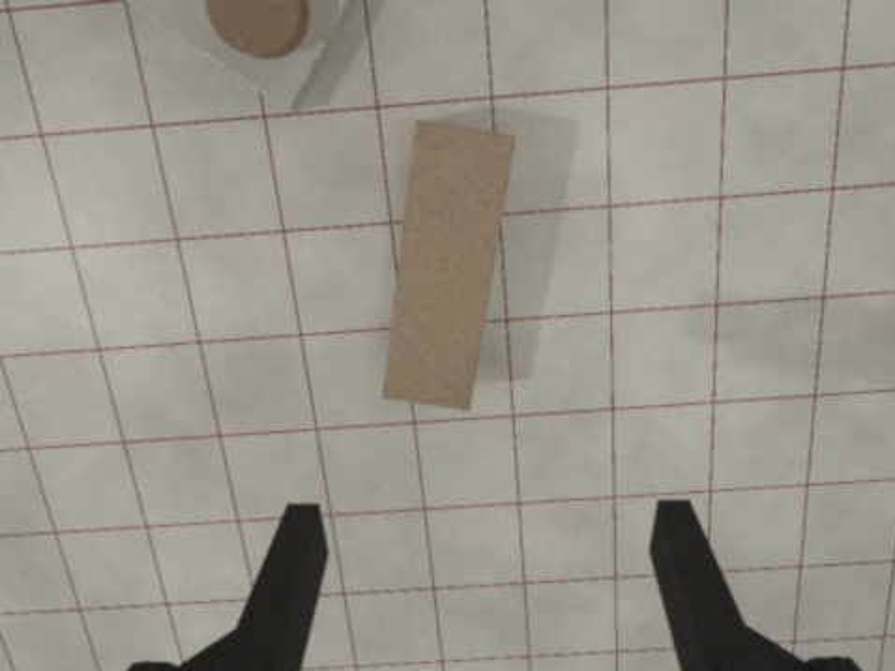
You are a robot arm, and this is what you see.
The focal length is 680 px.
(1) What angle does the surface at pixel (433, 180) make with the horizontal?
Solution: 0 degrees
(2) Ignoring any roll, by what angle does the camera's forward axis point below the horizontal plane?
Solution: 73 degrees
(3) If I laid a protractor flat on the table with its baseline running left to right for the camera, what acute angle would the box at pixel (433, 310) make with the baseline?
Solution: 82 degrees
